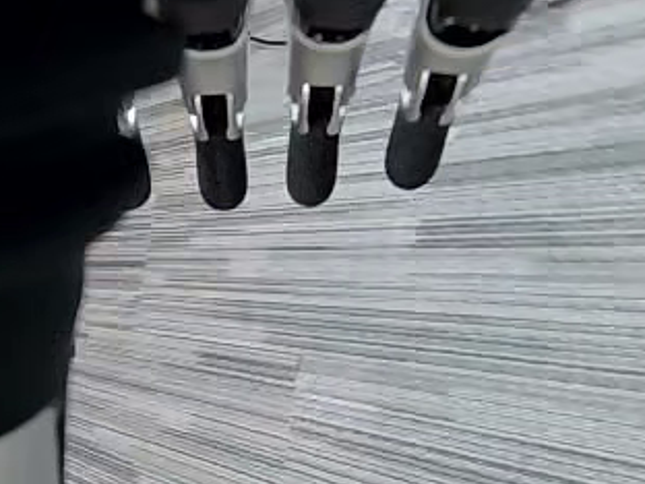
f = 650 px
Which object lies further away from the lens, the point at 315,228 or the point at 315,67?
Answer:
point at 315,228
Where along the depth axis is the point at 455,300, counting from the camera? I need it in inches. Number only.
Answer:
29.0
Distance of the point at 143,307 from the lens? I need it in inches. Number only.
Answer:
41.1
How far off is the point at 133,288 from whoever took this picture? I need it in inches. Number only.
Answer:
42.2
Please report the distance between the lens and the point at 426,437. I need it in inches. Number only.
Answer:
28.3
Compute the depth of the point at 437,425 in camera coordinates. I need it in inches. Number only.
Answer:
28.1
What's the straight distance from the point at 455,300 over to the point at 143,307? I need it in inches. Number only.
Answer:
21.1
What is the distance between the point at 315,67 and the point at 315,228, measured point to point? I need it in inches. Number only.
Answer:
28.1
